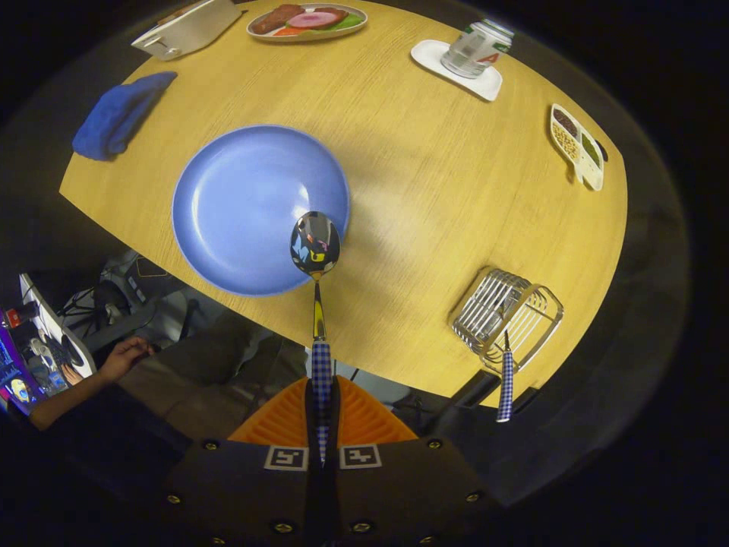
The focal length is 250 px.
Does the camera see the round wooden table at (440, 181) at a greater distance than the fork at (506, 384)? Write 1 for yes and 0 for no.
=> 1
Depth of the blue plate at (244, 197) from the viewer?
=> 24.6 centimetres
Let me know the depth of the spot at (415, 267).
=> 28.5 centimetres
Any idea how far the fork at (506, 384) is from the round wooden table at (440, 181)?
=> 25.9 centimetres
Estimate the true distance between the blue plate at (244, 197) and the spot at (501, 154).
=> 33.5 centimetres
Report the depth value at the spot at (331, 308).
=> 28.9 centimetres
